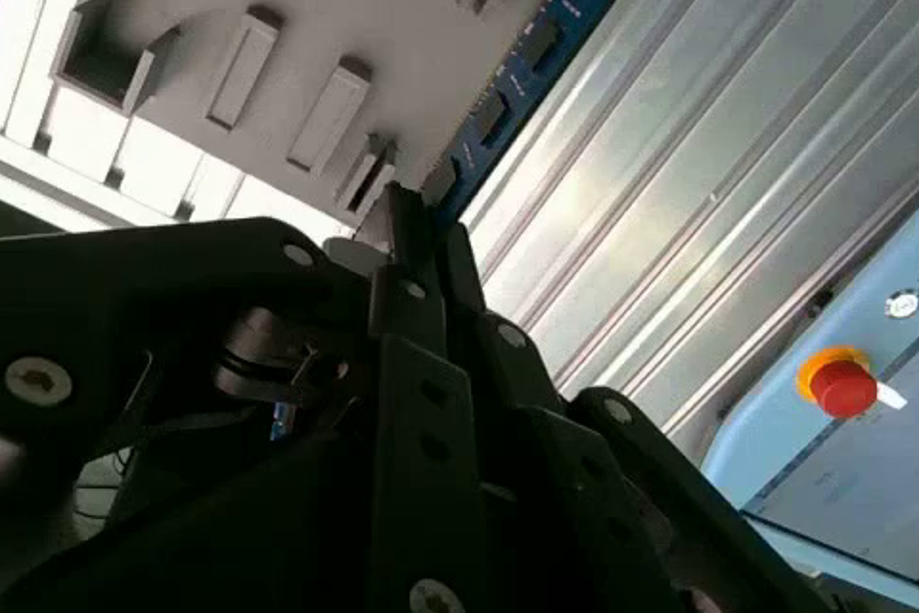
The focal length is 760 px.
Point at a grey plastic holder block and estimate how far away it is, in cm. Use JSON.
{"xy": [255, 39], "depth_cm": 27.6}
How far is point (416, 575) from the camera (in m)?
0.068
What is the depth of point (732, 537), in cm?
10.1
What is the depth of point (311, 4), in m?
0.272
